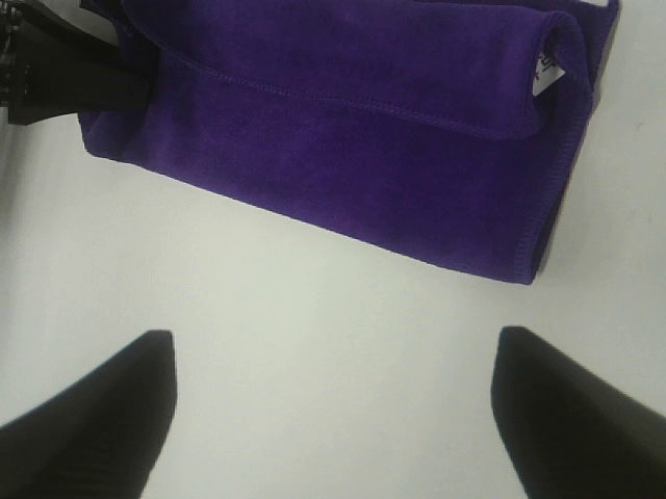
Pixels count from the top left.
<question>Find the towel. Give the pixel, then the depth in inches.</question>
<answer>(342, 135), 11.2 in</answer>
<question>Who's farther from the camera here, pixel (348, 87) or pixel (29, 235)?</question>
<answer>Looks like pixel (29, 235).</answer>
